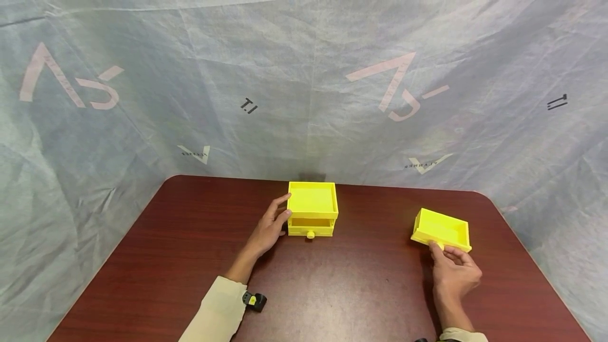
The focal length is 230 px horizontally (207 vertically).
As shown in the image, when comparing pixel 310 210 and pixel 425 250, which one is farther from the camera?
pixel 425 250

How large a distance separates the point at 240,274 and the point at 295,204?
7.37 inches

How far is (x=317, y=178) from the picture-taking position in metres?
0.675

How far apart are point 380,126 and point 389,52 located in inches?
6.40

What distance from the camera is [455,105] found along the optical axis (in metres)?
0.467

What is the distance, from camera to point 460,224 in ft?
1.723

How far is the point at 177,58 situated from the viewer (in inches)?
15.28

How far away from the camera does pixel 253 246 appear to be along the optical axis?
0.437 metres

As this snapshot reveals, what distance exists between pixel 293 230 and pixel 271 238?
11.5 cm

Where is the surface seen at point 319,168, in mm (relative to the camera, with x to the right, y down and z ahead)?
(45, -8, 629)

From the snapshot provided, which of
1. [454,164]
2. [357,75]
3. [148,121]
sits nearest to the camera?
[357,75]

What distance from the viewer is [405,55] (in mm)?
373

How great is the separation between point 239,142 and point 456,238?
56.0 centimetres

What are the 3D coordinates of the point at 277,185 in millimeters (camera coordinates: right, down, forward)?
(-80, 53, 712)

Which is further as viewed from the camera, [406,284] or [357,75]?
[406,284]

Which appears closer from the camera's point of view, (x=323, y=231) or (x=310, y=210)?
(x=310, y=210)

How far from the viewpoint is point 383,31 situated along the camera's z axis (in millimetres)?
351

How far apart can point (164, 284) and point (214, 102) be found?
44.6cm

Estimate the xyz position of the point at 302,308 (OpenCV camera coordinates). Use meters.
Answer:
(-0.001, 0.305, 0.449)

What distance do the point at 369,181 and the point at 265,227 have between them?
376 mm

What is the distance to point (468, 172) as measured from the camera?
633 mm

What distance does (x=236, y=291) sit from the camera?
0.397m

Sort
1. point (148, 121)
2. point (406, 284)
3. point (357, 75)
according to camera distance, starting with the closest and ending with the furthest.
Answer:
point (357, 75), point (406, 284), point (148, 121)
